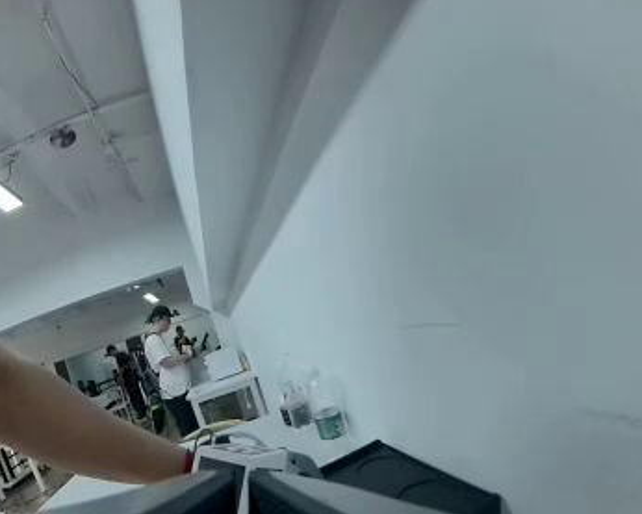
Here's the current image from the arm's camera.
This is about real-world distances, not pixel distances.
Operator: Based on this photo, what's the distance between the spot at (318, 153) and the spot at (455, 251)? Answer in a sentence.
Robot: distance from the spot at (318, 153) to the spot at (455, 251) is roughly 25.7 centimeters
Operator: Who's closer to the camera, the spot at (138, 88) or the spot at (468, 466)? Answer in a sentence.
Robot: Comparing how far the spot at (138, 88) and the spot at (468, 466) are from the camera, the nearer is the spot at (468, 466).
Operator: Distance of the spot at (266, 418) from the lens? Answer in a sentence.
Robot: The photo places the spot at (266, 418) at a depth of 94.9 centimeters.
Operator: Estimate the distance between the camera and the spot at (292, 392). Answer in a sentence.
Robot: Relative to the camera, the spot at (292, 392) sits at a depth of 76.9 centimeters.
